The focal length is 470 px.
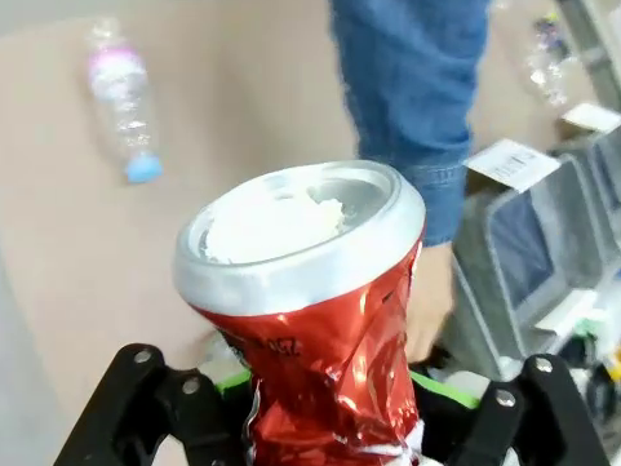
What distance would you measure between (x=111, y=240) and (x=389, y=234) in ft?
1.336

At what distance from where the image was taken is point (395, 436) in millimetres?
89

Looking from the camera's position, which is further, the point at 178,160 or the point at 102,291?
the point at 178,160

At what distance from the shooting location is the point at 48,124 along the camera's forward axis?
0.414 metres

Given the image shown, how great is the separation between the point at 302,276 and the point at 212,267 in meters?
0.016

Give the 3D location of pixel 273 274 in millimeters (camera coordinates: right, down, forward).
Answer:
(-6, 7, 77)

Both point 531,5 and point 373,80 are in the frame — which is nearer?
point 373,80

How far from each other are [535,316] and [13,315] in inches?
46.81

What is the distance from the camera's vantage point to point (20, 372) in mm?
1024

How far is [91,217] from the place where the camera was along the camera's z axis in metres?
0.426

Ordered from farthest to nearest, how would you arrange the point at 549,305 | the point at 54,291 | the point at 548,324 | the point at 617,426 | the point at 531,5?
the point at 617,426, the point at 531,5, the point at 549,305, the point at 548,324, the point at 54,291

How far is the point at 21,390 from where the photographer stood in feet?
3.337

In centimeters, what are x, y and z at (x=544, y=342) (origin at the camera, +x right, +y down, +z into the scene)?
(33.0, 15.8, 59.6)

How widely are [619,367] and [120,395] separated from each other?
1258mm

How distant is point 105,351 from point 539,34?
1002 mm

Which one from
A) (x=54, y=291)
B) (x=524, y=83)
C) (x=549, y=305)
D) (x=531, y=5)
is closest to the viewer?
(x=54, y=291)

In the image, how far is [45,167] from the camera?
409 mm

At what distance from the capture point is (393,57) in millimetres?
305

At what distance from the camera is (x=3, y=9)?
1.131 metres

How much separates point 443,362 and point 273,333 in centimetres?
54.1

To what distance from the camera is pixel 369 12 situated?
0.293 meters

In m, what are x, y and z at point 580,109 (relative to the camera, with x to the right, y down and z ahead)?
(0.560, -0.251, 0.835)

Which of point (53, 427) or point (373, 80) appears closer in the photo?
point (373, 80)
